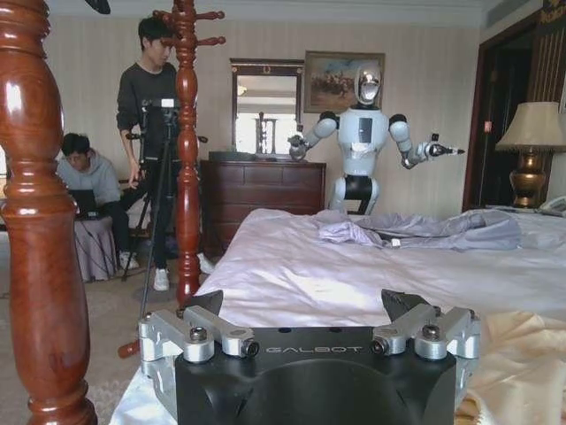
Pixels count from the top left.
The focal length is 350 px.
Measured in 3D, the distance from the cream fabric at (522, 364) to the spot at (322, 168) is 10 ft.
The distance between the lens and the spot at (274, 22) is 12 ft.
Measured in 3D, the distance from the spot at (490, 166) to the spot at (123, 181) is 13 ft.
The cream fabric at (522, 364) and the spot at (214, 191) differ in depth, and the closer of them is the cream fabric at (522, 364).
